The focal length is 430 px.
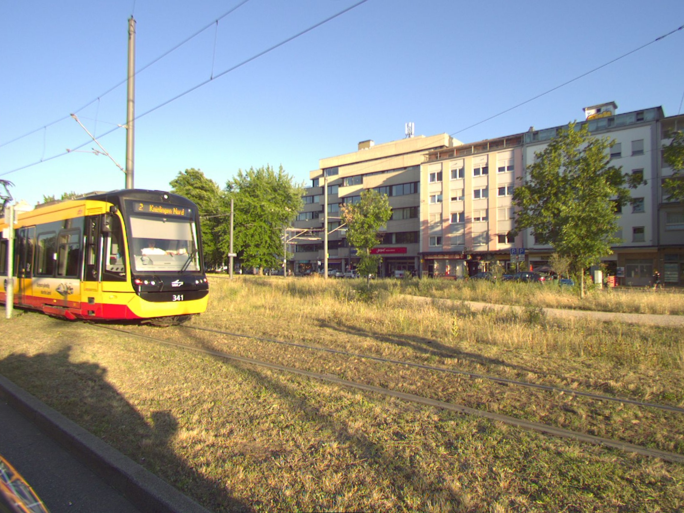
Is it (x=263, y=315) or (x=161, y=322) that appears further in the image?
(x=263, y=315)

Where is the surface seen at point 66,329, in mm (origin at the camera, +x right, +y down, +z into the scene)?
(-6443, 1670, 9941)

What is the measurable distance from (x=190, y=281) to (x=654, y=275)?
48301 millimetres

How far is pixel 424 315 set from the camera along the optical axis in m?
13.4

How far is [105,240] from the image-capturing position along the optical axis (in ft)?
37.3

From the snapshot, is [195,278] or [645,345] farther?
[195,278]

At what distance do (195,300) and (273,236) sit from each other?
51.7m

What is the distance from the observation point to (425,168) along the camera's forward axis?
200ft

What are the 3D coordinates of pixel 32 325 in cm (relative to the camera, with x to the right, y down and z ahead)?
(-786, 169, 1077)

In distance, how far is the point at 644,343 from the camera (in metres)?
8.12

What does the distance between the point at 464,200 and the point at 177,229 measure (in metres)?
50.4

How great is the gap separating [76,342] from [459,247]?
5364 centimetres

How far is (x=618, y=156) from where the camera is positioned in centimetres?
4589

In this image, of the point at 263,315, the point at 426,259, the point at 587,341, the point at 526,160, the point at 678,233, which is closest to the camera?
the point at 587,341

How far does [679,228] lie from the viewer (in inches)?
1669

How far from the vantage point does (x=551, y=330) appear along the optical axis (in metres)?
10.2

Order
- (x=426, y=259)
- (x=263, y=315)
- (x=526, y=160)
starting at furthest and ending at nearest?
(x=426, y=259) → (x=526, y=160) → (x=263, y=315)

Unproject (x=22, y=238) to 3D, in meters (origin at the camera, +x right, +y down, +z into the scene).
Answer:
(-10.30, -0.56, 13.63)

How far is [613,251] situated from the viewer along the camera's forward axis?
686 inches

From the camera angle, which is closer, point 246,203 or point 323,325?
point 323,325

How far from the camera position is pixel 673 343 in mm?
8457

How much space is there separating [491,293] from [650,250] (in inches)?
1347

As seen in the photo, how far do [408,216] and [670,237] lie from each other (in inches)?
1404
